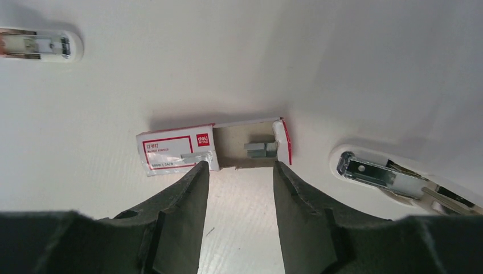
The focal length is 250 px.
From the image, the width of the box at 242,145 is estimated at 3.8 centimeters.
